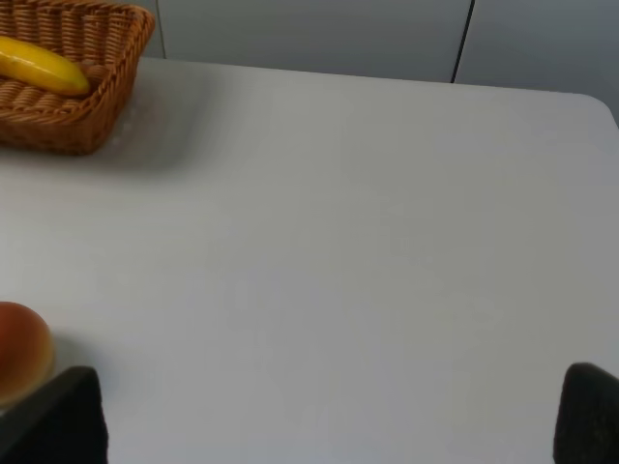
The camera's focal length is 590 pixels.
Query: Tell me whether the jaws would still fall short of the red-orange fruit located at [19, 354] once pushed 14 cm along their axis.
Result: yes
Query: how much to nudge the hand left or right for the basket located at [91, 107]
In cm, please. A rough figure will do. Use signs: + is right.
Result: -17
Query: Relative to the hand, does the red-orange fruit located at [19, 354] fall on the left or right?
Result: left
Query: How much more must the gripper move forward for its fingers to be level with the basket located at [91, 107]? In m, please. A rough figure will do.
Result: 0.39
